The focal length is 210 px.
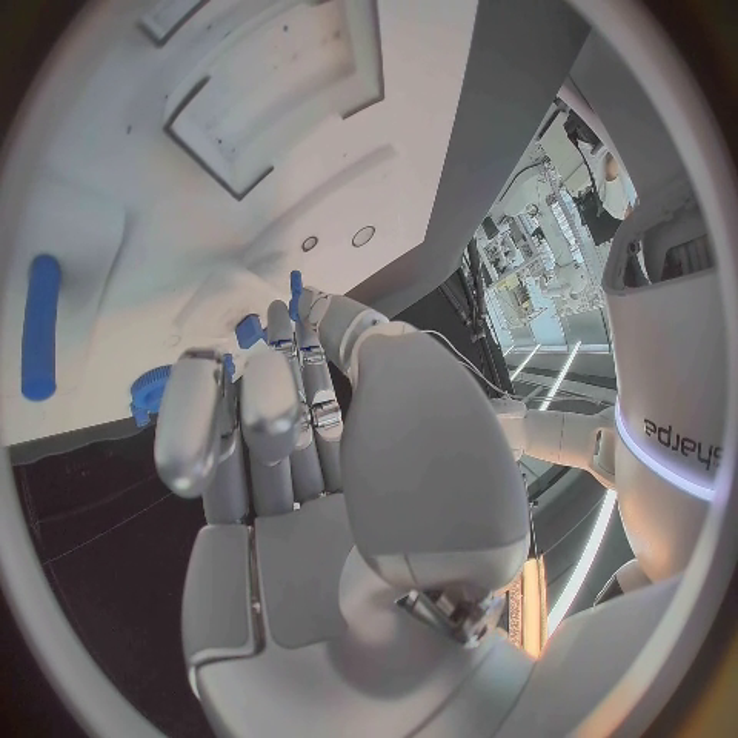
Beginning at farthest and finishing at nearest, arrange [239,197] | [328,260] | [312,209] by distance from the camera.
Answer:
1. [328,260]
2. [312,209]
3. [239,197]

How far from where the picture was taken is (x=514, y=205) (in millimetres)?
1853

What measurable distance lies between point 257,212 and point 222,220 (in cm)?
1.9

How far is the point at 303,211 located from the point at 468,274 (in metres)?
0.68

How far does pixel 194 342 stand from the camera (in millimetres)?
146

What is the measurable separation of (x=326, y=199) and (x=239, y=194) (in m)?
0.06

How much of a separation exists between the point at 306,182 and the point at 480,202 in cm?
25.9

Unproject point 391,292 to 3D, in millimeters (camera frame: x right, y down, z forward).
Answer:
(59, -119, 400)

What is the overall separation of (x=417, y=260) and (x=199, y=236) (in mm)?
302

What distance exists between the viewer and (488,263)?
9.567 ft

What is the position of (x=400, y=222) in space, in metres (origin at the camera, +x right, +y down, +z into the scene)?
(0.038, -0.115, 0.184)

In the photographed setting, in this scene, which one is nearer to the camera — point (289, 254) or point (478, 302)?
point (289, 254)

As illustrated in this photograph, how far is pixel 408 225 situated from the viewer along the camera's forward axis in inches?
7.74

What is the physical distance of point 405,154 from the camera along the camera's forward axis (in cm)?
10.8

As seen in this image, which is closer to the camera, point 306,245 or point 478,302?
point 306,245

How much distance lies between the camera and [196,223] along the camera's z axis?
73 mm

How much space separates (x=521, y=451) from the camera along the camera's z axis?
1.197 feet

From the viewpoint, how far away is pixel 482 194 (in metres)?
0.21

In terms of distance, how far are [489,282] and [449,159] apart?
12.421 ft

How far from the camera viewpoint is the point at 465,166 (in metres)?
0.15

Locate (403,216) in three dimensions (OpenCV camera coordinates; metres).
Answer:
(0.040, -0.116, 0.176)

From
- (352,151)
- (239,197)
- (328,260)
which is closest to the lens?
(239,197)

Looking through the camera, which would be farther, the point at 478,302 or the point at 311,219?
the point at 478,302
